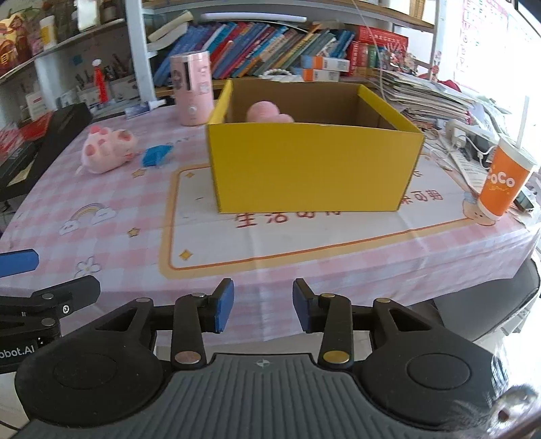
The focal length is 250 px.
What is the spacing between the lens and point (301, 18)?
56.6 cm

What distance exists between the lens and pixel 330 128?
0.228m

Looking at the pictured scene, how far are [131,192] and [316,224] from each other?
0.894ft

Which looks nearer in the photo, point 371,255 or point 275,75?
point 371,255

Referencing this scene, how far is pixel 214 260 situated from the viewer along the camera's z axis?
261 millimetres

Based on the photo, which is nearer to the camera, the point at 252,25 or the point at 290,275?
the point at 290,275

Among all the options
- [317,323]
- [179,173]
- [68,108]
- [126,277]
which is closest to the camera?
[317,323]

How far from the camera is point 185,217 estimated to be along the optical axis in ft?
1.003

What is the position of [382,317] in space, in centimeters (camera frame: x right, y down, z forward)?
(4.2, 3.2, 7.5)

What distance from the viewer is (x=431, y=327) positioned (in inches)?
2.44

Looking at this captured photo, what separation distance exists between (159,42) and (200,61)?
0.905ft

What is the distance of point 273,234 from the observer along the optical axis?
28.6 centimetres

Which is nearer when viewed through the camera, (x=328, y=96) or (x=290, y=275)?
(x=290, y=275)

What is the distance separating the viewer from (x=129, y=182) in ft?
1.204

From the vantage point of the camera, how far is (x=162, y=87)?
655 mm

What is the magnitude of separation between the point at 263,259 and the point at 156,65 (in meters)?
0.722

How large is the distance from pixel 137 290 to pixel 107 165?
26.5 cm

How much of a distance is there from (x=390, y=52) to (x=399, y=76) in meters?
0.227

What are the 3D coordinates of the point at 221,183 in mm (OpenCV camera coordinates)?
(-43, -46, 277)

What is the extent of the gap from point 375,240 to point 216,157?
20.3 cm

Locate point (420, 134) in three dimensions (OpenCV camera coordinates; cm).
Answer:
(17.8, -10.0, 22.7)

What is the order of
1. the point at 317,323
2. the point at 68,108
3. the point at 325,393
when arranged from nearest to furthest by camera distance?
the point at 325,393 < the point at 317,323 < the point at 68,108

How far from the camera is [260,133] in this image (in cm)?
23.3
